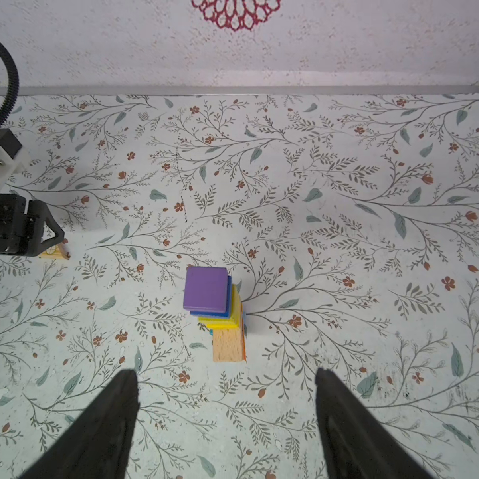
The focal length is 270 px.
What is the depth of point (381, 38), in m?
0.446
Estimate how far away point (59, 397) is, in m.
0.362
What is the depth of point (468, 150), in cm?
42.0
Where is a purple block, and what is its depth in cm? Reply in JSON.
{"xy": [206, 280], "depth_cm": 19.6}
